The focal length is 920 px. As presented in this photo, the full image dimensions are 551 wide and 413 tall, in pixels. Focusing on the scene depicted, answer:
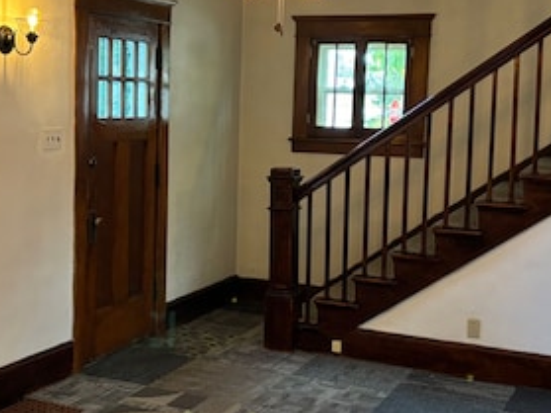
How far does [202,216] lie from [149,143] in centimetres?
95

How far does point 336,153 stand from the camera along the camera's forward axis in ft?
22.2

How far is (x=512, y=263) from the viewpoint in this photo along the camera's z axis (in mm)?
5270

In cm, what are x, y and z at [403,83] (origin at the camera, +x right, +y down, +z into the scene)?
(91, -87, 655)

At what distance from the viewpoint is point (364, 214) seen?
606 centimetres

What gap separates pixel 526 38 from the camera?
16.8 feet

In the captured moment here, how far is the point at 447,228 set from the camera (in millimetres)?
5373

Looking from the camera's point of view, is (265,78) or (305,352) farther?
(265,78)

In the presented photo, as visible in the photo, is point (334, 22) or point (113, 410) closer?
point (113, 410)

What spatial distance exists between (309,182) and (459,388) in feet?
4.96

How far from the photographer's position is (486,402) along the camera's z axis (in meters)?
4.99

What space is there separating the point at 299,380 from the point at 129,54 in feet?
7.15

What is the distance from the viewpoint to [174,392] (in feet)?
16.3

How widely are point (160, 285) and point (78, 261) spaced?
0.99 meters

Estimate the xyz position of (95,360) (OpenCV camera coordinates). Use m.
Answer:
(-1.06, 0.91, 5.45)

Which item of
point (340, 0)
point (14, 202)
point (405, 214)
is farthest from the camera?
point (340, 0)

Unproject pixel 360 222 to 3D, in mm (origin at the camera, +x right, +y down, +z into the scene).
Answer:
(605, 112, 6623)

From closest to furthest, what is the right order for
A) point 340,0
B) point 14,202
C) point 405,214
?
point 14,202 < point 405,214 < point 340,0

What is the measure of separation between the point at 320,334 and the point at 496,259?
46.5 inches

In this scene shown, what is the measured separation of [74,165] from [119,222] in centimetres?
65

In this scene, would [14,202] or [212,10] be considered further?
[212,10]

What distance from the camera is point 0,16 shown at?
14.6ft

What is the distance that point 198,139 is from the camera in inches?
254
